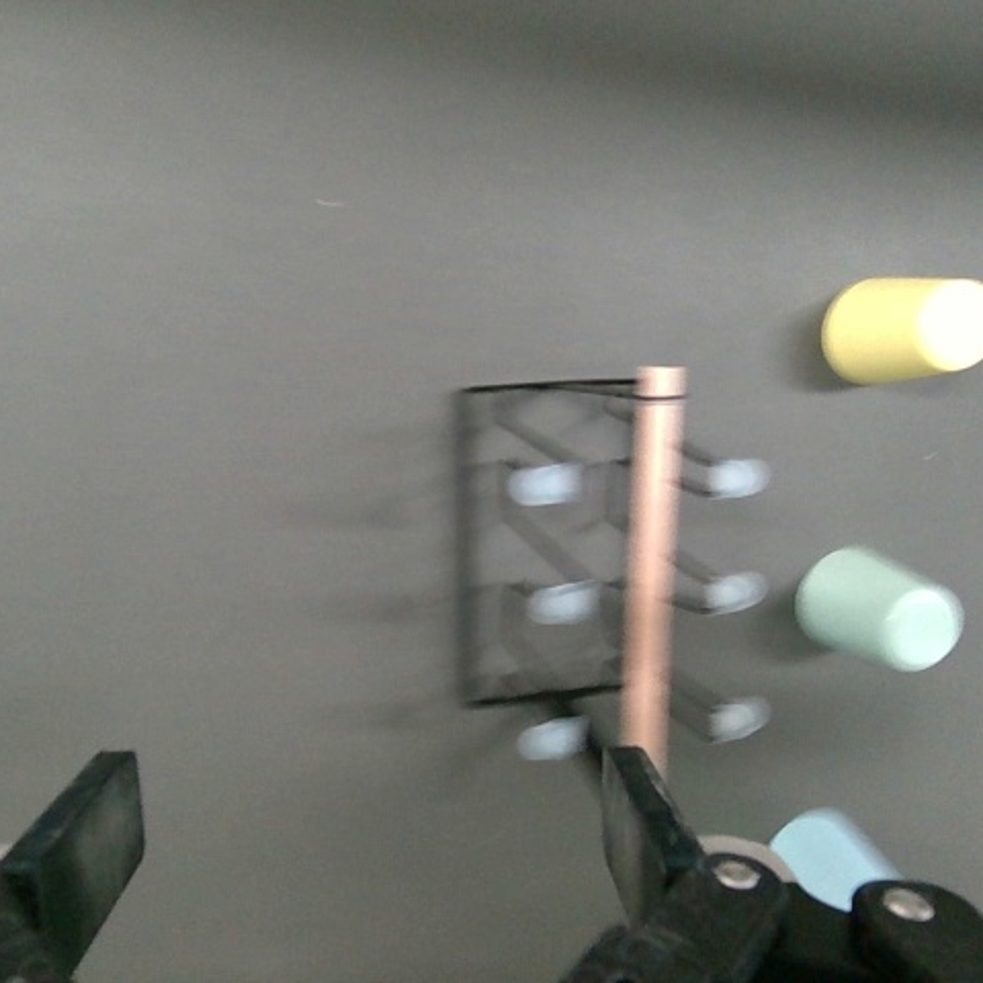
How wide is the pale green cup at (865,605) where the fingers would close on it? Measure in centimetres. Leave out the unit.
6.8
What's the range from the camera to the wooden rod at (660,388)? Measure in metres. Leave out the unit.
0.382
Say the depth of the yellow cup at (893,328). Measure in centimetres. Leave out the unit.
52.1
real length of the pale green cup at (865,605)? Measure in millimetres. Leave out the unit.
115
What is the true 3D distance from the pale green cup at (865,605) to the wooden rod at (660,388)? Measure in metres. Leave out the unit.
0.271
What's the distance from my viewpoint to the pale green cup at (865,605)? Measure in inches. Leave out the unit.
21.0
